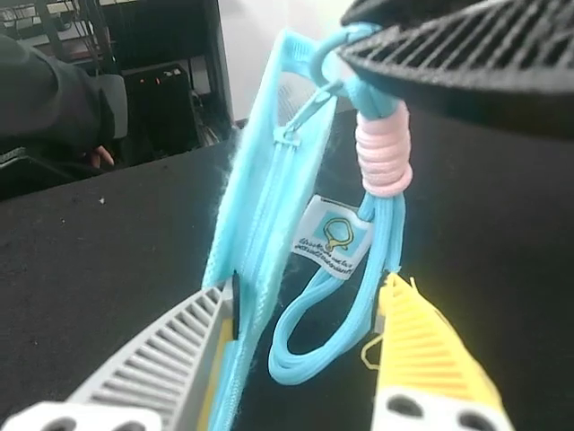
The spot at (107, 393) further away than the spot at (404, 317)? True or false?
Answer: false
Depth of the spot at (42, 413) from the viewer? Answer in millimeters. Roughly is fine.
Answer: 70
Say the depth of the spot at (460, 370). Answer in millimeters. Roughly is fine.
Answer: 89
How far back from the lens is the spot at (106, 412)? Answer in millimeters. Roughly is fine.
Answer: 70
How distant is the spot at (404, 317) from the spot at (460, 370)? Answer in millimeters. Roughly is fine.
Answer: 21
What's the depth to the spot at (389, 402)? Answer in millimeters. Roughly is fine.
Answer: 77
